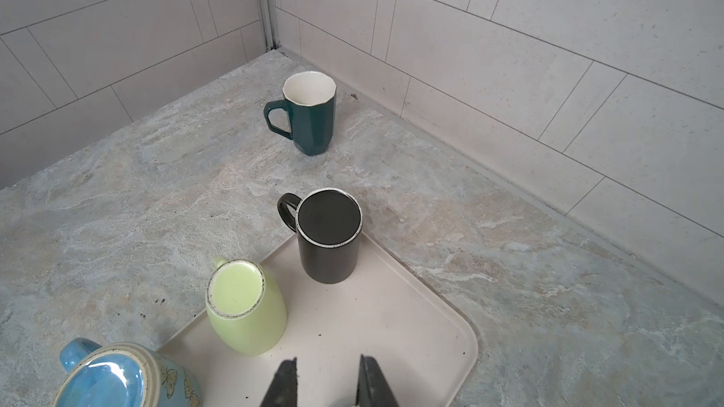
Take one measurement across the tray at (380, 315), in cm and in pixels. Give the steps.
True size ≈ 37.9 cm
Edge pixels: (159, 348), (476, 338)
Size in the image = √((476 − 159)² + (348 − 338)²) = 317 px
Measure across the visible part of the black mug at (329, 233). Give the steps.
True size ≈ 11.3 cm
Edge pixels: (311, 192), (348, 275)
Size in the image = √((348 − 311)² + (275 − 192)²) = 91 px
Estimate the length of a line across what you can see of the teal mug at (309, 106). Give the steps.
True size ≈ 11.8 cm
Edge pixels: (287, 138), (330, 78)
Size in the image = √((330 − 287)² + (138 − 78)²) = 74 px
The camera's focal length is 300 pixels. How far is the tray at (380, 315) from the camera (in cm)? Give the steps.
Depth = focal length × true size / size in the image = 300 × 37.9 / 317 = 35.9 cm
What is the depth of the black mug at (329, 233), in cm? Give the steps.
Depth = focal length × true size / size in the image = 300 × 11.3 / 91 = 37.3 cm
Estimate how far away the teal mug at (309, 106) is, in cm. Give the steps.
Depth = focal length × true size / size in the image = 300 × 11.8 / 74 = 47.8 cm
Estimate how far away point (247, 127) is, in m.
0.59
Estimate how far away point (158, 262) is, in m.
0.43
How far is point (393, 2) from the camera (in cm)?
51.3
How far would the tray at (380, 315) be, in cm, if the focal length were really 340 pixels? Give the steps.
Depth = focal length × true size / size in the image = 340 × 37.9 / 317 = 40.6 cm
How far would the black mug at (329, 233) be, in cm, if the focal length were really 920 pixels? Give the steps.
Depth = focal length × true size / size in the image = 920 × 11.3 / 91 = 114.2 cm
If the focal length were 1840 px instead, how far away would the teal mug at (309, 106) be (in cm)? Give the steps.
Depth = focal length × true size / size in the image = 1840 × 11.8 / 74 = 293.4 cm
